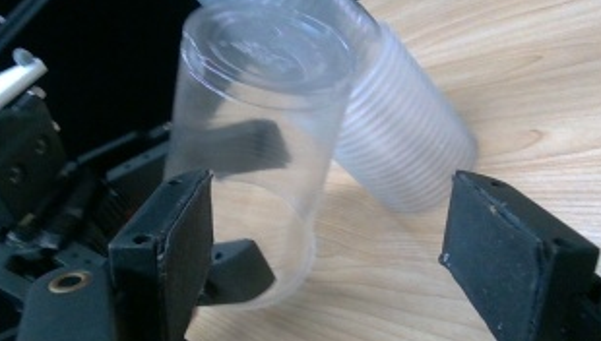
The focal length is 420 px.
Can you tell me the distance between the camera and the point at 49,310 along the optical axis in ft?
0.196

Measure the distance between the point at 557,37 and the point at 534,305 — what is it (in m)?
0.249

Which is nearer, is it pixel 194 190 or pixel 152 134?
pixel 194 190

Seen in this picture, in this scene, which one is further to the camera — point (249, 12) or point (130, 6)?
point (130, 6)

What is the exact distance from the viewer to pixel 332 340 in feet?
0.779

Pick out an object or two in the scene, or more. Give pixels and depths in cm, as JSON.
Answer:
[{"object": "cup", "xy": [253, 144], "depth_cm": 12.0}]

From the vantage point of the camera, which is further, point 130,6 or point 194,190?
point 130,6

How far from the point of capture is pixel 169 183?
0.091 meters

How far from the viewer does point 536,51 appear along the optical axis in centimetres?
27.1

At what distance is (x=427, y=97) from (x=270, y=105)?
13.1 cm

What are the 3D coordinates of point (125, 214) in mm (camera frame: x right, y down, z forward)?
(-84, 21, 199)

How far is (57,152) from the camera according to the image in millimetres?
192

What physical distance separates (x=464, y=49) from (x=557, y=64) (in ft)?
0.272

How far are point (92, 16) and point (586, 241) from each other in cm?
118.8

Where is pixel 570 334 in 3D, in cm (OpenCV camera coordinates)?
(4.6, 2.8, 7.2)

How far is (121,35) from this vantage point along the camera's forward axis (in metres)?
1.082

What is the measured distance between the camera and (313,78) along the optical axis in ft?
0.384

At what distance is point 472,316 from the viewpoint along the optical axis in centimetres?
19.2
